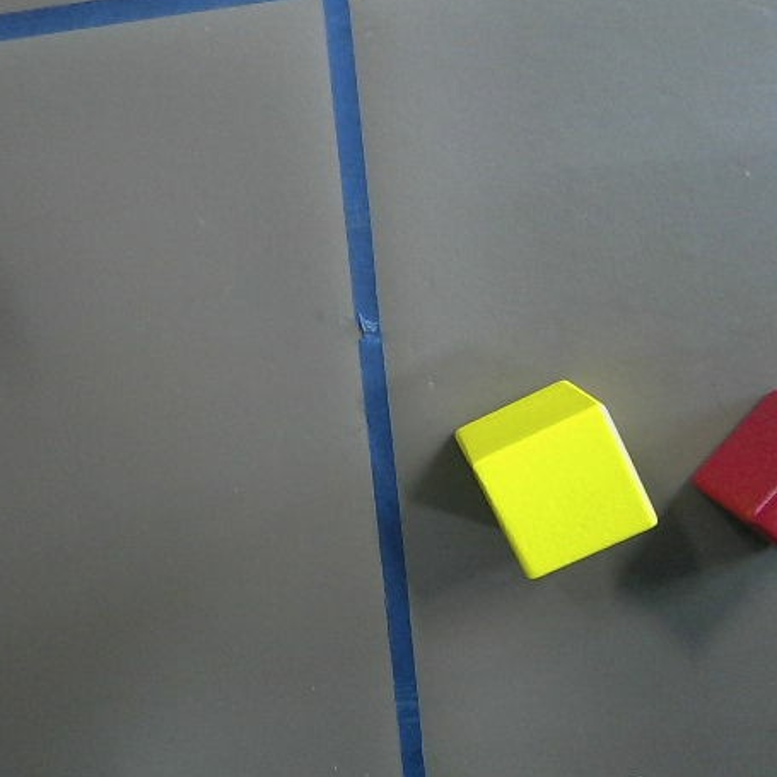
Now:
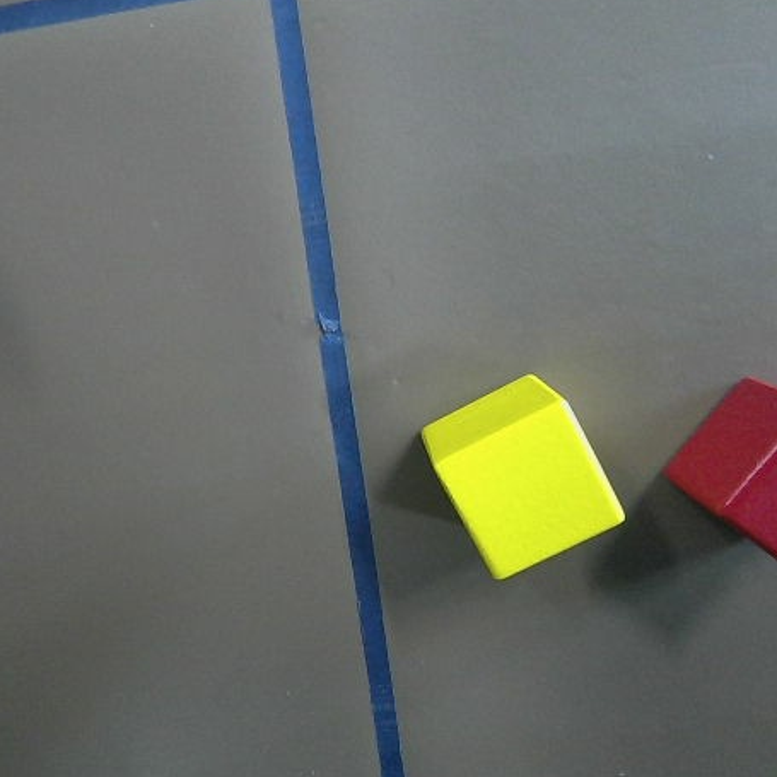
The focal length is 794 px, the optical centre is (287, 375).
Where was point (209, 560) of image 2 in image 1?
[241, 553]
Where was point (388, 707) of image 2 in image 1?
[412, 704]
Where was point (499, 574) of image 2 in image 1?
[532, 574]
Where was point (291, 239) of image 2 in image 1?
[334, 241]
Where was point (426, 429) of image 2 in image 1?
[461, 430]
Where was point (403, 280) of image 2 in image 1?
[443, 284]
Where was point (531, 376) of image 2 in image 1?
[566, 381]
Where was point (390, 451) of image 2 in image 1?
[423, 451]
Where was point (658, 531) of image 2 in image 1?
[683, 537]
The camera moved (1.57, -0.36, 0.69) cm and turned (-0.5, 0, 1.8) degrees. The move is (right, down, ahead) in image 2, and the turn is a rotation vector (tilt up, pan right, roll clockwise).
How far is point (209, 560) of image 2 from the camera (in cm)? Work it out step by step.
In image 1: (241, 553)
Lens distortion: small
With the camera's turn undone = (241, 553) rotated by (0.5, 0, -1.8) degrees = (247, 547)
Shift in x = 247 - 209 = 38 px
Pixels from centre = 247 - 287 = -40 px
Depth = (focal length * move right - pixels from centre * move ahead) / shift = (794 * 1.57 - (-40) * 0.69) / 38 = (1246.58 - (-27.6)) / 38 = 1274.18 / 38 = 33.5 cm
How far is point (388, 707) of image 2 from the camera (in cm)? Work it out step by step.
In image 1: (412, 704)
Lens distortion: small
With the camera's turn undone = (412, 704) rotated by (0.5, 0, -1.8) degrees = (422, 692)
Shift in x = 422 - 388 = 34 px
Pixels from centre = 422 - 287 = 135 px
Depth = (focal length * move right - pixels from centre * move ahead) / shift = (794 * 1.57 - 135 * 0.69) / 34 = (1246.58 - 93.15) / 34 = 1153.43 / 34 = 33.9 cm
